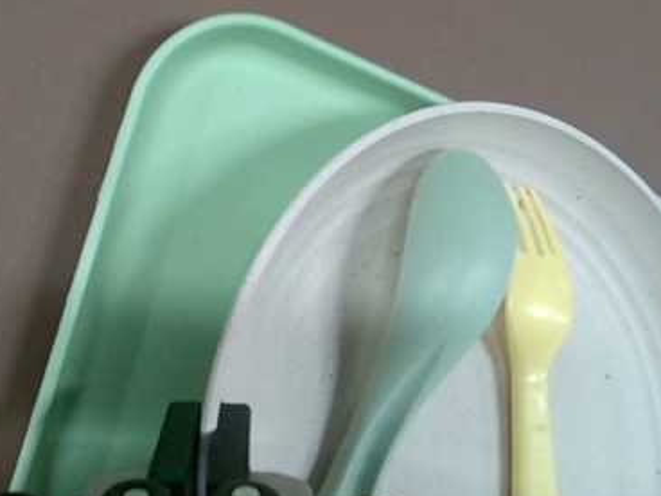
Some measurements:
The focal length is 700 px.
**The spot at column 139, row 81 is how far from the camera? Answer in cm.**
The camera sees the spot at column 139, row 81 at a depth of 16.5 centimetres.

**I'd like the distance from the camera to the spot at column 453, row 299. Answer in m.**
Relative to the camera, the spot at column 453, row 299 sits at a depth of 0.171 metres.

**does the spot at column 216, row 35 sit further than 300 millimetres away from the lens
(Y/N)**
N.

